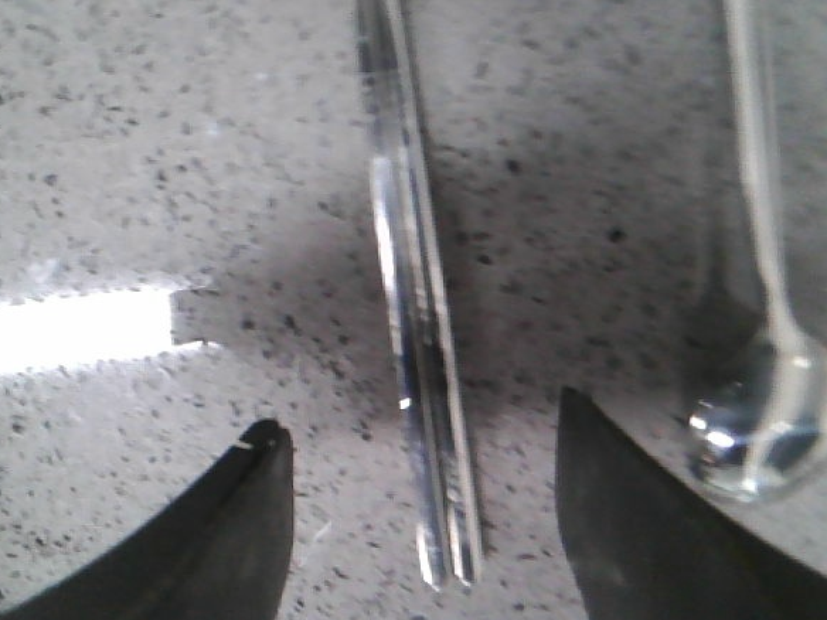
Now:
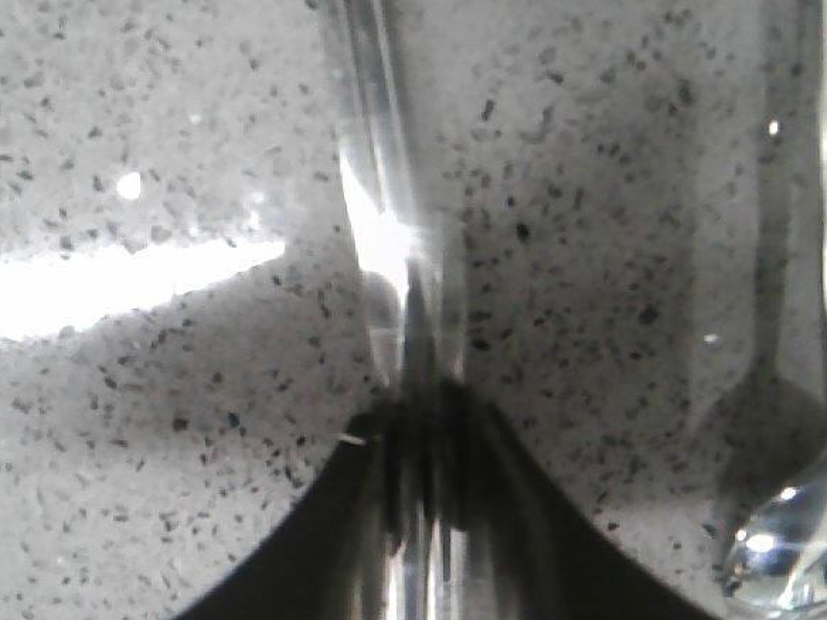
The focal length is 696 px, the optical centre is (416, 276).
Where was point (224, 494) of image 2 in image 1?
[282, 385]
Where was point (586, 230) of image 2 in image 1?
[563, 164]
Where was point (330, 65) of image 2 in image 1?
[360, 37]
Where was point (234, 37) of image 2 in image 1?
[288, 15]
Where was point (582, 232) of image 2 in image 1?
[560, 167]
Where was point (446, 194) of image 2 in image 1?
[452, 136]
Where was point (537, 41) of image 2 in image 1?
[515, 17]
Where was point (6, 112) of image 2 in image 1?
[119, 73]
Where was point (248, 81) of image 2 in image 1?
[299, 49]
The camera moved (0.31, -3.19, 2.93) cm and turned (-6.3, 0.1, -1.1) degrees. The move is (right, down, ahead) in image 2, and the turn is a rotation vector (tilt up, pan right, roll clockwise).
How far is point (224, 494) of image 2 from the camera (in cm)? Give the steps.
Match in image 1: (282, 385)
Lens distortion: small
With the camera's turn undone = (282, 385) rotated by (6.3, -0.1, 1.1) degrees = (281, 305)
Shift in y = 305 − 494 = -189 px
Pixels from centre = 305 − 276 = 29 px
Depth = (focal length × move down − pixels from centre × move ahead) ÷ shift = (696 × (-3.19) − 29 × 2.93) ÷ (-189) = (-2220.24 − 84.97) ÷ (-189) = -2305.21 ÷ (-189) = 12.2 cm
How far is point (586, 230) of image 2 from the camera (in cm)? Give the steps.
Match in image 1: (563, 164)
Lens distortion: small
With the camera's turn undone = (563, 164) rotated by (6.3, -0.1, 1.1) degrees = (568, 87)
Shift in y = 87 − 230 = -143 px
Pixels from centre = 87 − 276 = -189 px
Depth = (focal length × move down − pixels from centre × move ahead) ÷ shift = (696 × (-3.19) − (-189) × 2.93) ÷ (-143) = (-2220.24 − (-553.77)) ÷ (-143) = -1666.47 ÷ (-143) = 11.7 cm
